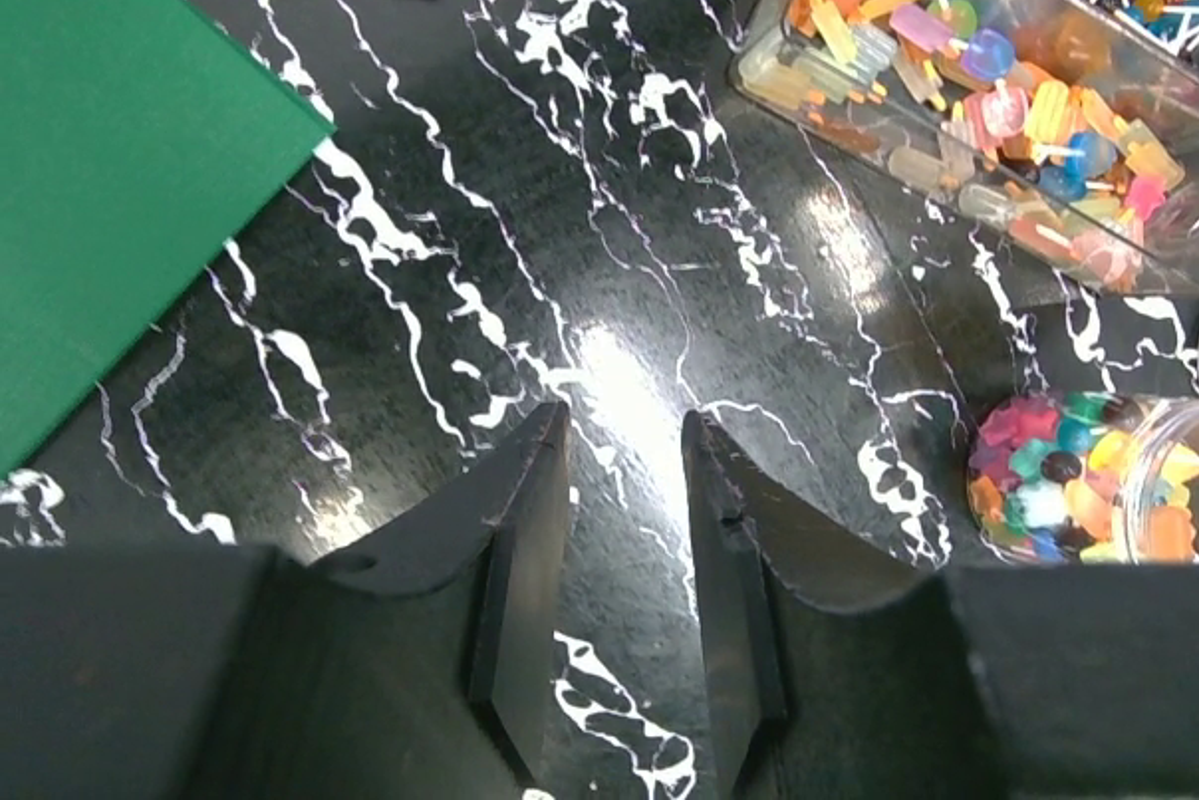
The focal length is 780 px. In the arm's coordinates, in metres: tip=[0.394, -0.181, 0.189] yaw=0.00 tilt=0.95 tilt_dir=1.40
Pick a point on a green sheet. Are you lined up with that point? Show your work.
Green sheet: pixel (147, 135)
Spot straight below the gripper: (529, 402)
Error right in the picture: about -0.143 m
Error up in the picture: about 0.096 m
Picture right, in the arm's axes = (cos(yaw), sin(yaw)) = (cos(0.00), sin(0.00)) = (1.000, 0.000)
Picture up, in the arm's axes = (-sin(yaw), cos(yaw)) = (0.000, 1.000)
Move = error right * picture right + error up * picture up = -0.143 * (1.000, 0.000) + 0.096 * (0.000, 1.000) = (-0.143, 0.096) m
Target = tip + move = (0.394, -0.181) + (-0.143, 0.096) = (0.251, -0.085) m
Length of the move = sqrt((-0.143)^2 + 0.096^2) = 0.172 m
Lined up (within 0.02 m)? 0.172 >= 0.02, so no
